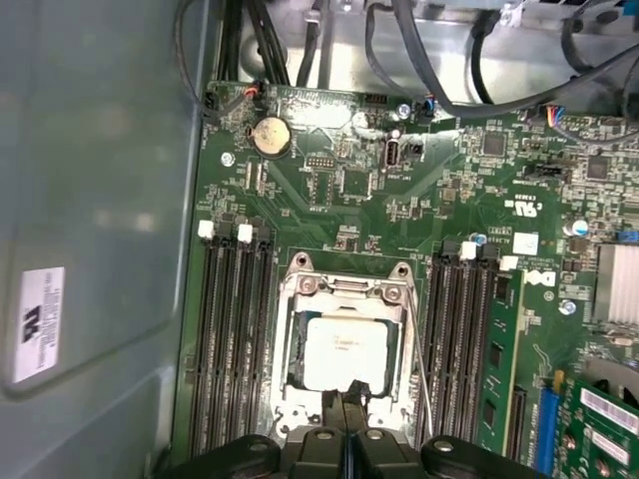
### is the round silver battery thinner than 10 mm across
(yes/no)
No

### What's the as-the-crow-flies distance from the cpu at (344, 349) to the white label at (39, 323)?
About 142 mm

